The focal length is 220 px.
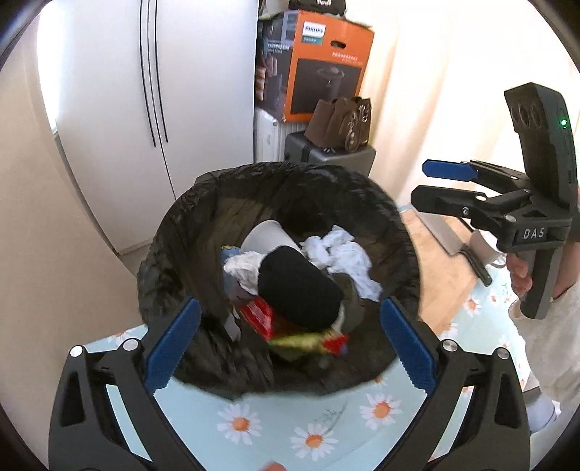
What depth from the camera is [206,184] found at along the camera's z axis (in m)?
0.221

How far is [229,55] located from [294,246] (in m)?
0.993

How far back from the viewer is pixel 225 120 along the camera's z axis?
986 millimetres

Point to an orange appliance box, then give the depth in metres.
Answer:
[326, 65], 0.738 metres

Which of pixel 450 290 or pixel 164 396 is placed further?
pixel 450 290

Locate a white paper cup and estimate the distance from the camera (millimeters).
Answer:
[265,236], 295 millimeters

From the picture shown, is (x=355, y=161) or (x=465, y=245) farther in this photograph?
(x=355, y=161)

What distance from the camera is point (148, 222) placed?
1124 millimetres

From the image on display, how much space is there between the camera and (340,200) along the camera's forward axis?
0.886 ft

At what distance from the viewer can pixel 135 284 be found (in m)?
0.795

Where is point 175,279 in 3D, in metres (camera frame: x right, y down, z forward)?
(-0.089, 0.034, 0.156)

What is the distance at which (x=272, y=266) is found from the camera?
18.3 cm

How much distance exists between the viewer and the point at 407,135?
825mm

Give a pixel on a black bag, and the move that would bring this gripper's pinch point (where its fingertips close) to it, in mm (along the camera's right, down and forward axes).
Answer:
(174, 254), offset (-104, -18, 53)

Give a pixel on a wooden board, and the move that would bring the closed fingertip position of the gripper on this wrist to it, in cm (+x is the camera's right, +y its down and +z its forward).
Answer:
[435, 254], offset (31.2, 0.5, 27.2)

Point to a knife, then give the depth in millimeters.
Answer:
(475,263), 376 millimeters

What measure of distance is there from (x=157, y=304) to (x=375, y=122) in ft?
3.739

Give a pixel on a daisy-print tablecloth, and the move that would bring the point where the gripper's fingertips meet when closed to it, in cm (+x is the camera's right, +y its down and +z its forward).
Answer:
[276, 417], offset (-1.7, 19.8, 8.6)

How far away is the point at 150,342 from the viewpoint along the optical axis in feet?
0.216

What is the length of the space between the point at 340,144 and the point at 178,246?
843 millimetres

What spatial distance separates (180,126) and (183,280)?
0.969m

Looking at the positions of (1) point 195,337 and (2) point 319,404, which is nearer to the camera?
(1) point 195,337

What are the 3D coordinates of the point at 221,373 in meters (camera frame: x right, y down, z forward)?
(-0.036, 0.073, 0.099)
